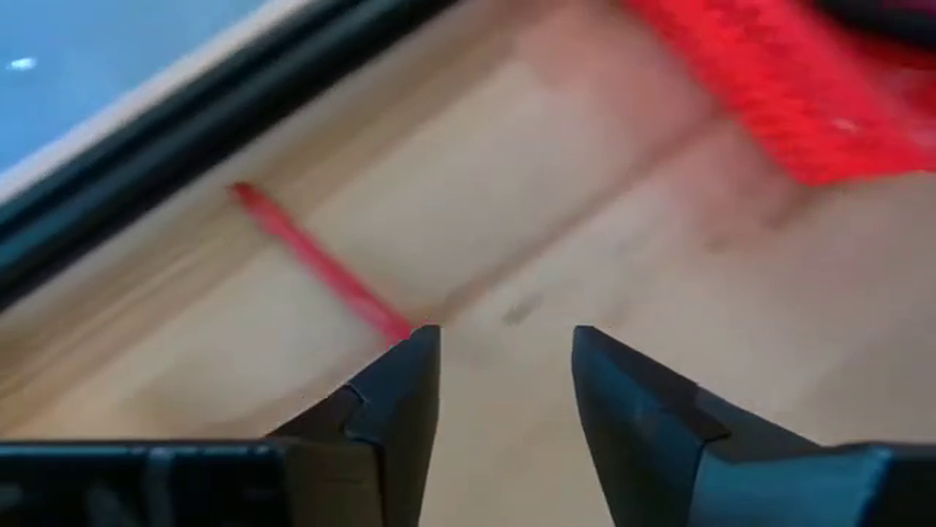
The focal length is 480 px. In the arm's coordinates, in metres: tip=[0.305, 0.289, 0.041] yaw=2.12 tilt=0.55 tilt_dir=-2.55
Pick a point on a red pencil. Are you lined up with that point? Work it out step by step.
Red pencil: at (315, 264)
Where the gripper would land: (505, 354)
Gap right in the image ~ -0.066 m
Gap up in the image ~ 0.031 m
Image right, in the arm's axes = (cos(yaw), sin(yaw)) = (cos(2.12), sin(2.12)) = (-0.522, 0.853)
Image up, in the arm's axes = (-sin(yaw), cos(yaw)) = (-0.853, -0.522)
Move = gap right * image right + gap up * image up = -0.066 * (-0.522, 0.853) + 0.031 * (-0.853, -0.522) = (0.008, -0.072) m
New position = tip + move = (0.305, 0.289) + (0.008, -0.072) = (0.313, 0.217) m
Distance to move = sqrt(0.008**2 + (-0.072)**2) = 0.072 m
Lined up (within 0.02 m)? 0.072 >= 0.02, so no
